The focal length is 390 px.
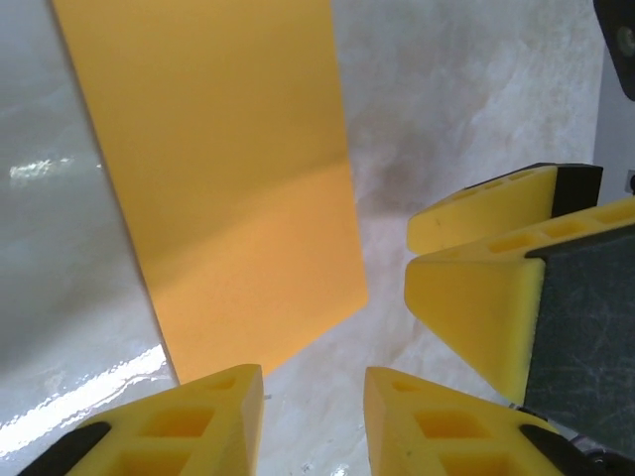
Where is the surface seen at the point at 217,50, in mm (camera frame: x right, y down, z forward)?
(-28, -58, 118)

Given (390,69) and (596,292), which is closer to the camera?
(596,292)

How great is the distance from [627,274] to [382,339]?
0.476 feet

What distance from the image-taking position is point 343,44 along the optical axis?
0.154m

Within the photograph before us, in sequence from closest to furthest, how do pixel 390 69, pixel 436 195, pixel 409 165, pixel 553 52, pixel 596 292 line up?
pixel 596 292, pixel 390 69, pixel 409 165, pixel 436 195, pixel 553 52

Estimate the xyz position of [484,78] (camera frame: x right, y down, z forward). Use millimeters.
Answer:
(107, -100, 238)

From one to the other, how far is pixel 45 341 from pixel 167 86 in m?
0.075

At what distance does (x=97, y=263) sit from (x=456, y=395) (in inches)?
3.69

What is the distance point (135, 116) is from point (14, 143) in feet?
0.094

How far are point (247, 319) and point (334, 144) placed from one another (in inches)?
3.05

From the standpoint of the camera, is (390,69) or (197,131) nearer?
(197,131)

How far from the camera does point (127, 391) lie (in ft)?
0.380

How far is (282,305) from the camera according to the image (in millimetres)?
153

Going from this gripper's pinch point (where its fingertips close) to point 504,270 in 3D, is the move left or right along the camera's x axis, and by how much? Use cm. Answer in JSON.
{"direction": "right", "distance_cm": 4.0}

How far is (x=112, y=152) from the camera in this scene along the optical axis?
0.338ft

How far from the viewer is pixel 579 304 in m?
0.074

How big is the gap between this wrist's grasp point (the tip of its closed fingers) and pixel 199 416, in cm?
3.2

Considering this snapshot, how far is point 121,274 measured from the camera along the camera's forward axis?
110 mm

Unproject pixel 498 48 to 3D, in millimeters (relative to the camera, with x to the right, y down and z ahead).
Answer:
(118, -122, 244)

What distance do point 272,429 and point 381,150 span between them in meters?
0.131

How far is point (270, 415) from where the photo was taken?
0.158 m

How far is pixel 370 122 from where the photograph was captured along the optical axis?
0.563ft

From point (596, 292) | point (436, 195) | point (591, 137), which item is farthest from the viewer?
point (591, 137)

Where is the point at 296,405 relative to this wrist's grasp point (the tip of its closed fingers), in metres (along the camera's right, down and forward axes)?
(-0.007, 0.036, 0.074)

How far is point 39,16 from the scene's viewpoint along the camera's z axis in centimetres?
8.8

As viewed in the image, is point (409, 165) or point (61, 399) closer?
point (61, 399)

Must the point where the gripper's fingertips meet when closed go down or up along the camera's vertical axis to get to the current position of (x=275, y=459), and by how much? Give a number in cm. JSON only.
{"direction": "down", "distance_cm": 5.8}
